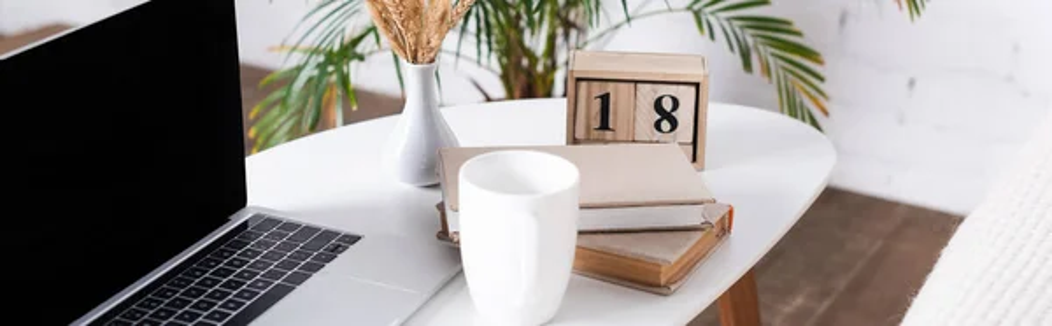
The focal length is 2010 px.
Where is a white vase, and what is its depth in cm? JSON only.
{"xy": [418, 130], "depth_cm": 160.1}
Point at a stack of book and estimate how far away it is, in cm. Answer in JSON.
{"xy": [623, 211], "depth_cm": 143.4}
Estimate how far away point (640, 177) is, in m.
1.481
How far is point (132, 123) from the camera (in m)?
1.372
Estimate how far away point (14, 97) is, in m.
1.255
